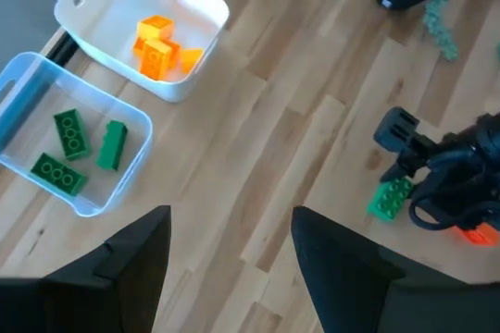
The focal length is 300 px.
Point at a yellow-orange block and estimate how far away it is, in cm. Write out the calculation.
Location: (156, 55)
Opposite edges: (152, 78), (159, 41)
Size in the image = √((159 − 152)² + (78 − 41)²) = 38 px
Real size ≈ 5.1 cm
Distance from the camera = focal length × real size ÷ size in the image = 300 × 5.1 ÷ 38 = 40.3 cm
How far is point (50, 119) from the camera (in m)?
0.43
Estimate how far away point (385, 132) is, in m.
0.35
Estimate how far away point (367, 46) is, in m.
0.48
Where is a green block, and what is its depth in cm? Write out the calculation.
Location: (50, 169)
Opposite edges: (37, 162), (80, 188)
Size in the image = √((80 − 37)² + (188 − 162)²) = 50 px
Real size ≈ 6.8 cm
Distance from the camera = focal length × real size ÷ size in the image = 300 × 6.8 ÷ 50 = 40.8 cm
